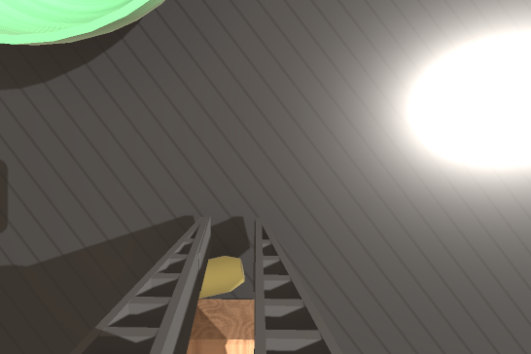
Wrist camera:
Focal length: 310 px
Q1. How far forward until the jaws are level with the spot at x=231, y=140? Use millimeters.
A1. 20

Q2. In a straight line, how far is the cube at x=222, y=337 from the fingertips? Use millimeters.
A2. 41

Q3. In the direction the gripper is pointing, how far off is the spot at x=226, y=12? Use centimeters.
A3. 3.7

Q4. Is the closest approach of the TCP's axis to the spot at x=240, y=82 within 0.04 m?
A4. no

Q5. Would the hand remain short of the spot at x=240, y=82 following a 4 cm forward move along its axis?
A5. no

